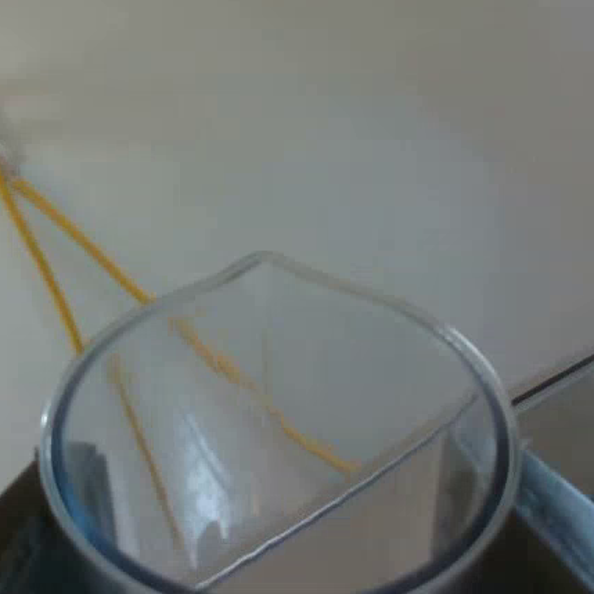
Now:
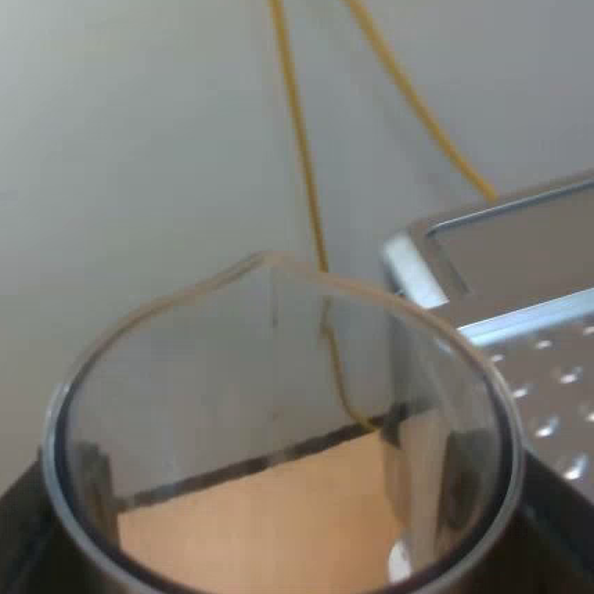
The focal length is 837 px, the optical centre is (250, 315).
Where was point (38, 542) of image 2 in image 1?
on the gripper
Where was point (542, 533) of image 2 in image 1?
on the gripper
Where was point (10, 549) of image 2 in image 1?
on the gripper
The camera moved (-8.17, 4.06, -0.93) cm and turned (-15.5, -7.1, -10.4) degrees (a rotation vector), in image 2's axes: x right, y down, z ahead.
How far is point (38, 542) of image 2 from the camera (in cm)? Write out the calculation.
In image 1: it moves with the camera, so can't triangulate
Estimated depth ≈ 8.9 cm
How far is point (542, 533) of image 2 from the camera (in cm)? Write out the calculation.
In image 1: it moves with the camera, so can't triangulate
Estimated depth ≈ 8.7 cm
